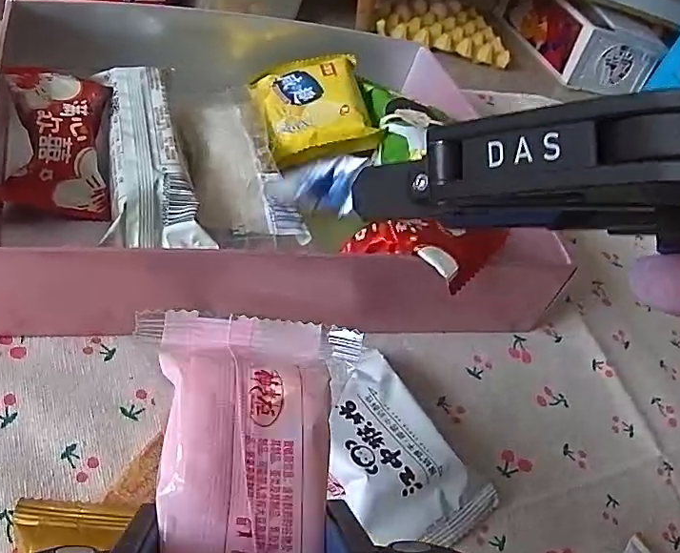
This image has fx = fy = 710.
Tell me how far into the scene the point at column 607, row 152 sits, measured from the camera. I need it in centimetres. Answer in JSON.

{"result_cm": 13.3}

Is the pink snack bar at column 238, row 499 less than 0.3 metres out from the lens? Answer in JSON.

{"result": true}

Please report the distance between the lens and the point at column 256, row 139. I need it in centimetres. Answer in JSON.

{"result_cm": 32.8}

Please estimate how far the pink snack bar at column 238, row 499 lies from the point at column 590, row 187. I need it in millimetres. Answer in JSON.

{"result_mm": 93}

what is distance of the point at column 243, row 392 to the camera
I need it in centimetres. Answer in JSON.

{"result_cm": 14.8}

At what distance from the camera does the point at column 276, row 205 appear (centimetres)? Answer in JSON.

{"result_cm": 30.3}

